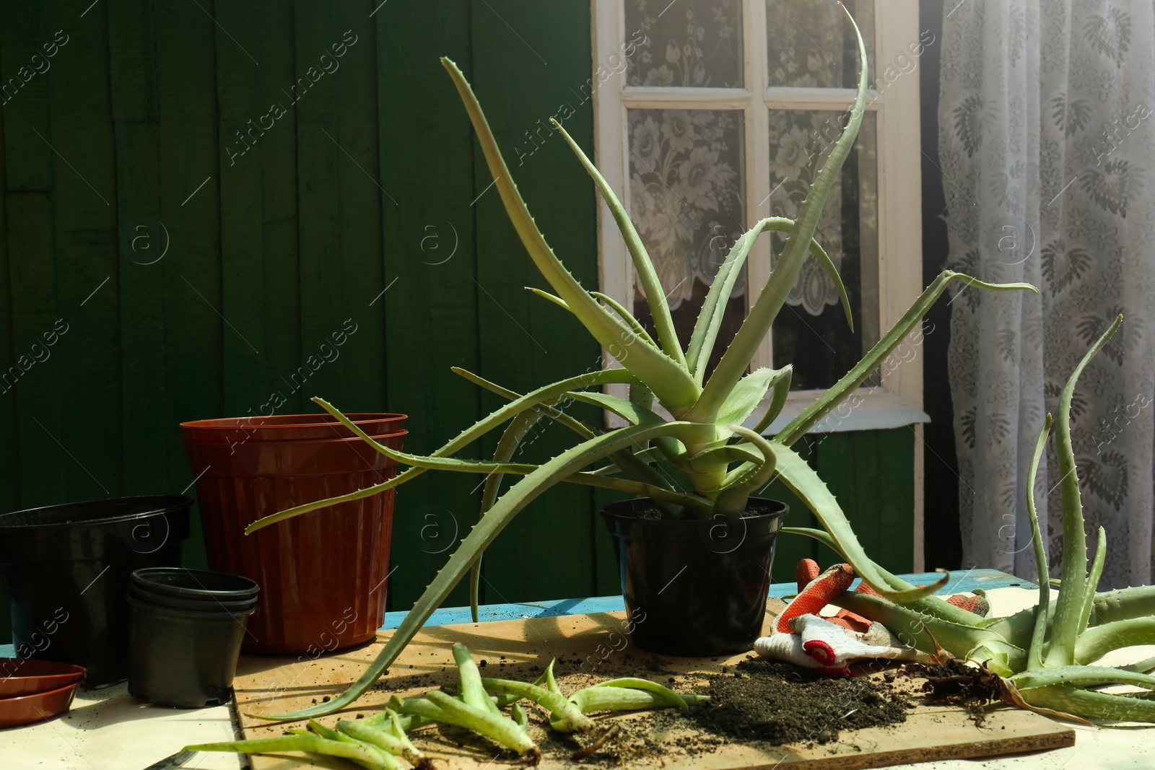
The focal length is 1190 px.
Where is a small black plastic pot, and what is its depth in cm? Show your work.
Location: (694, 576)
Edge pixels: (621, 571), (768, 581)
Size in pixels = √((768 - 621)² + (581 - 571)²) = 147 px
Actual size ≈ 13.0 cm
Distance from the camera = focal length · actual size / size in pixels = 1190 · 13.0 / 147 = 105.2 cm
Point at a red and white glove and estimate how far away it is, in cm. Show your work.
Location: (835, 631)
Edge pixels: (754, 642), (983, 612)
Size in pixels = √((983 - 754)² + (642 - 612)²) = 231 px
Actual size ≈ 19.6 cm
Distance from the camera = focal length · actual size / size in pixels = 1190 · 19.6 / 231 = 101.0 cm
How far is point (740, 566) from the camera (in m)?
1.037
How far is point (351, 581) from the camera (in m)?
1.077
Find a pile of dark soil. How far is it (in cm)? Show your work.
Location: (792, 706)
Edge pixels: (661, 712), (912, 703)
Size in pixels = √((912 - 661)² + (712 - 703)²) = 251 px
Actual size ≈ 19.2 cm
Distance from the camera = focal length · actual size / size in pixels = 1190 · 19.2 / 251 = 91.0 cm
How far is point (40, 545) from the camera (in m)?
0.944
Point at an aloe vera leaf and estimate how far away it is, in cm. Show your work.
Location: (482, 540)
Edge pixels: (263, 717), (690, 423)
Size in pixels = √((690 - 263)² + (717 - 423)²) = 518 px
Actual size ≈ 37.4 cm
Distance from the camera = focal length · actual size / size in pixels = 1190 · 37.4 / 518 = 85.9 cm
